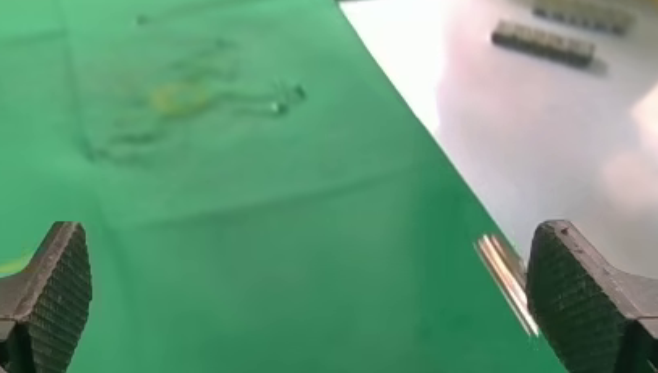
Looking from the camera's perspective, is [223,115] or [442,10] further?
[442,10]

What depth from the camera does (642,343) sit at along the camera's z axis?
11.5cm

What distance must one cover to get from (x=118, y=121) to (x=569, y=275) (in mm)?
431

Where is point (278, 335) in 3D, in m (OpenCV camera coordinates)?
(-0.028, 0.082, 0.384)

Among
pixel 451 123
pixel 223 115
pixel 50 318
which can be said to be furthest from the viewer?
pixel 451 123

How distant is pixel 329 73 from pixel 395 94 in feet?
0.190

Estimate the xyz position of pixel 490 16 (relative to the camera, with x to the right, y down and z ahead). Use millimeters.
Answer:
(185, -196, 839)

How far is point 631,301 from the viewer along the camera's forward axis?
0.122 metres

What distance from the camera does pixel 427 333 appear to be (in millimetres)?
393

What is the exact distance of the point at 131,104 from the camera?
53.0cm

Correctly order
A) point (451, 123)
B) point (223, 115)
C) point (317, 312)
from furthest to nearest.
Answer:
point (451, 123), point (223, 115), point (317, 312)

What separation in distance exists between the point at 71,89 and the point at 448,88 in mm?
375

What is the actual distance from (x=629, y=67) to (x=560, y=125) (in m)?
0.144

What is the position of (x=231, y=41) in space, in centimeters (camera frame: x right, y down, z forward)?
(-8.4, -12.4, 60.2)

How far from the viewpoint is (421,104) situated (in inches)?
27.94

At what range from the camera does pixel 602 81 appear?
29.84 inches

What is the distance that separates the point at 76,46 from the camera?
1.925 ft

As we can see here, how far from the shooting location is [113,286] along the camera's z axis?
1.314 ft

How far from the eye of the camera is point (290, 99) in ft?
1.785

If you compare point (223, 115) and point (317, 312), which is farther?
point (223, 115)

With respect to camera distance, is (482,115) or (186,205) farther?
(482,115)

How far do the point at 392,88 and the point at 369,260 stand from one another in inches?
7.23
